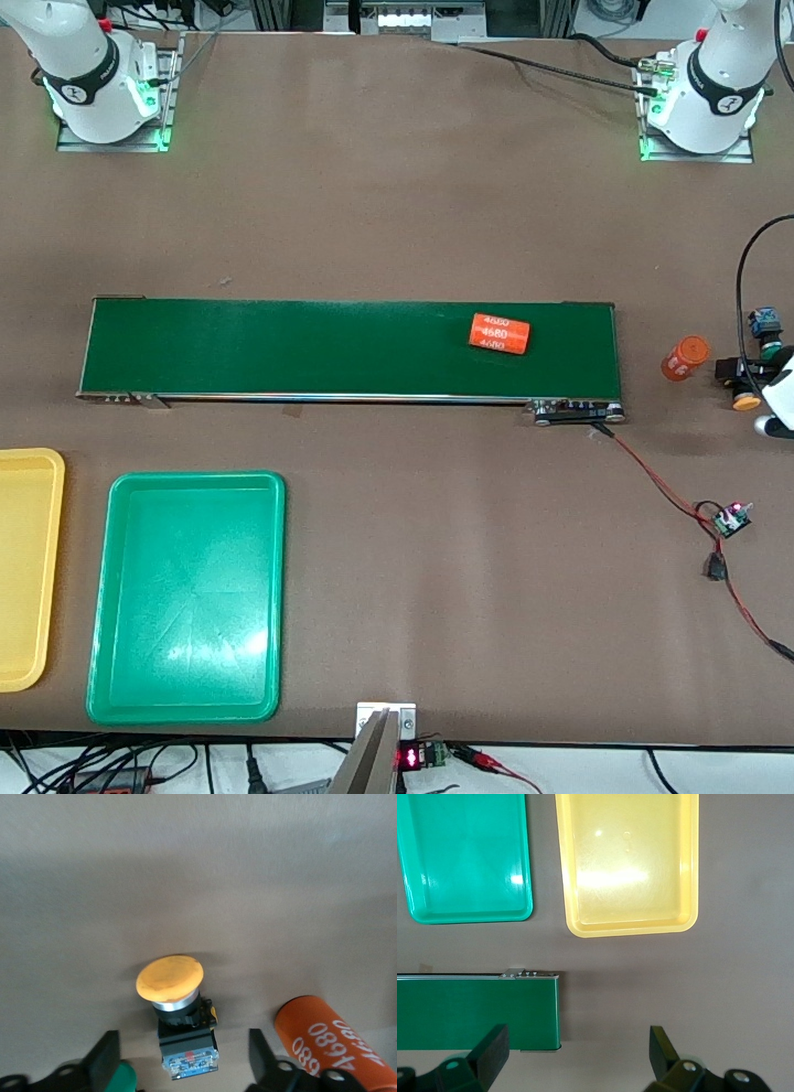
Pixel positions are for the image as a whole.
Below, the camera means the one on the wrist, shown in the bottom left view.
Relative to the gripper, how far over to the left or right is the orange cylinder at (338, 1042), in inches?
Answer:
right by 3.6
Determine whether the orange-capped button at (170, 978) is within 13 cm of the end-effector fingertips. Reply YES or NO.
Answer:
YES
